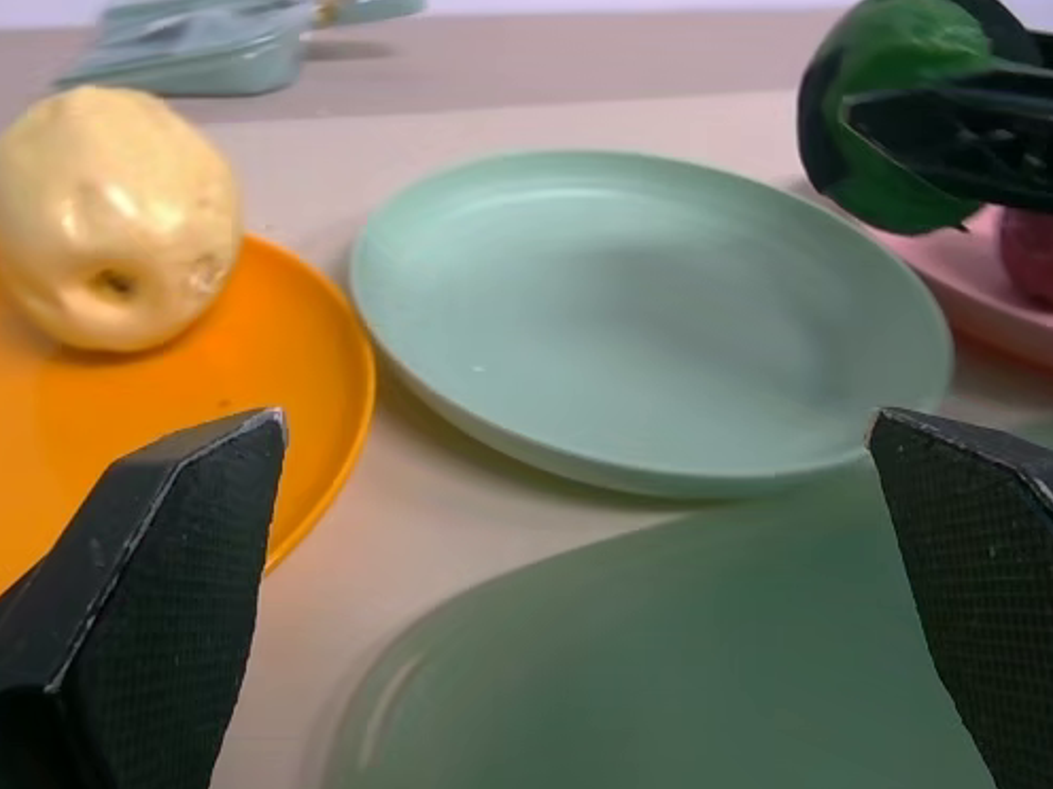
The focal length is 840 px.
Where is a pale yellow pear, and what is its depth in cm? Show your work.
Position in the image: (109, 200)
Edges: (13, 124), (202, 313)
Apparent size = √((202 - 13)² + (313 - 124)²) = 267 px
Actual size ≈ 7.0 cm
Depth = focal length · actual size / apparent size = 840 · 7.0 / 267 = 22.0 cm
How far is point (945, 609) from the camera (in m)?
0.085
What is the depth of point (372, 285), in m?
0.280
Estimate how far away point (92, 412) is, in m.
0.232
